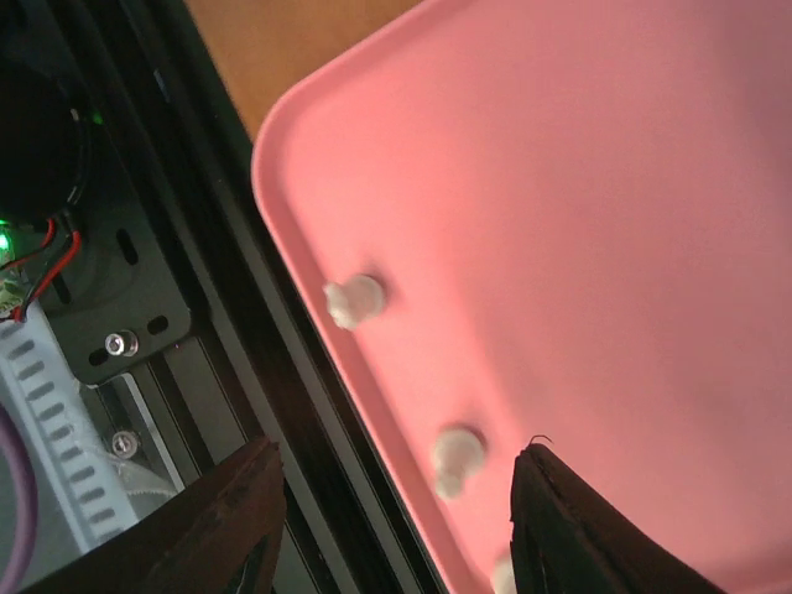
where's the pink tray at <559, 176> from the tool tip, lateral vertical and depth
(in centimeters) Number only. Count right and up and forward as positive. 5.2, 3.8, 9.4
